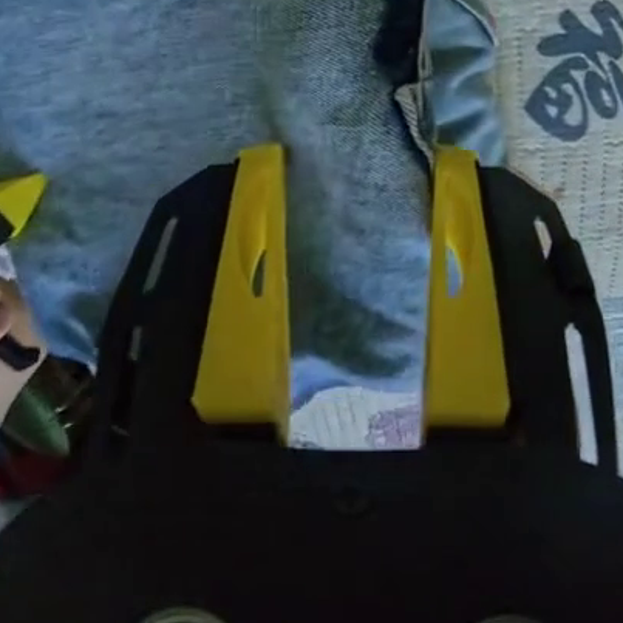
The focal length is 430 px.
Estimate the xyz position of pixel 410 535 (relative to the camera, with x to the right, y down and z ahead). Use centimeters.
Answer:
(1.1, 2.9, 5.2)

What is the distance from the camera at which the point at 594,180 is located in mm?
219

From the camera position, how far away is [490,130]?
0.607ft

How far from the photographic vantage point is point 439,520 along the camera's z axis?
0.173 ft

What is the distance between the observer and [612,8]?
0.516 feet

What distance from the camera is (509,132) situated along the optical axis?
0.212 m

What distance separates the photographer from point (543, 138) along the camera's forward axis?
0.212m

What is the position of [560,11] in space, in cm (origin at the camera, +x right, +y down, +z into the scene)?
(13.6, -15.1, 16.8)

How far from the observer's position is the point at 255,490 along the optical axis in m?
0.057

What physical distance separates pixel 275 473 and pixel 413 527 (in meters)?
0.019

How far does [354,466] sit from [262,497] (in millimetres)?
13

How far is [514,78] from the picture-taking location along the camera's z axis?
197 mm

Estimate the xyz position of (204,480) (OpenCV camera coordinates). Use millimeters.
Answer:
(-14, 23, 58)

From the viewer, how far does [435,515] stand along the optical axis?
0.175ft

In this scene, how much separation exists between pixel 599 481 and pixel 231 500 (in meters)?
0.049
